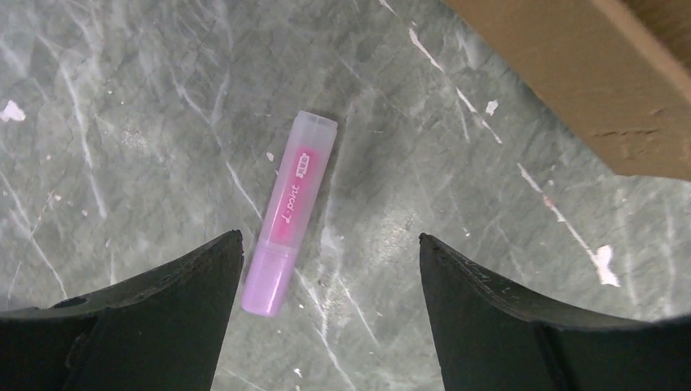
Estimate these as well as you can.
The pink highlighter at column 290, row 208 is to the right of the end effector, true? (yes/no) no
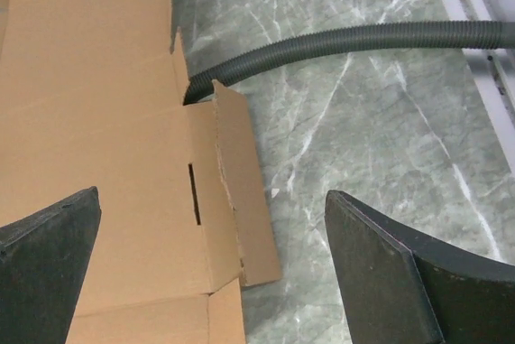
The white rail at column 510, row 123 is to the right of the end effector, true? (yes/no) yes
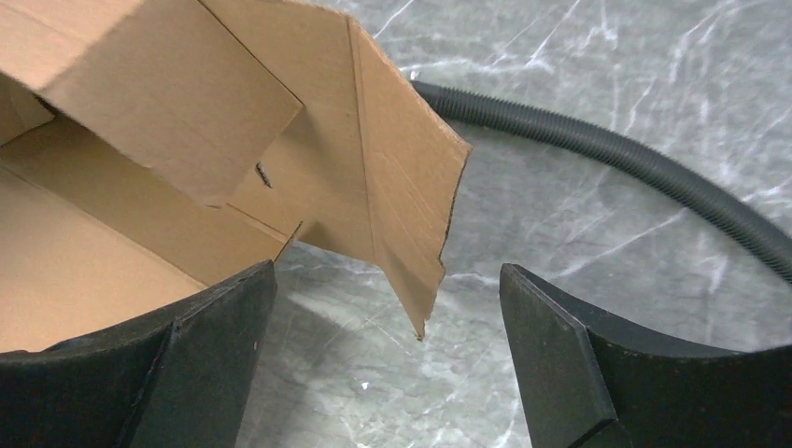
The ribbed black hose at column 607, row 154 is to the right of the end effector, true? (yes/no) yes
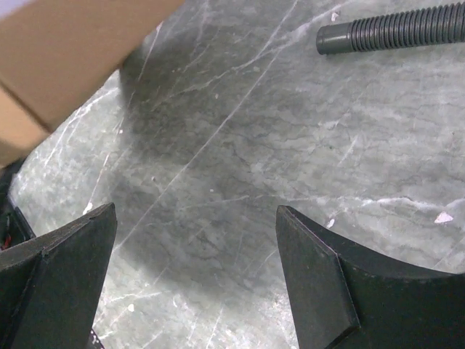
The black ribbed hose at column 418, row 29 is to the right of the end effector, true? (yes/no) yes
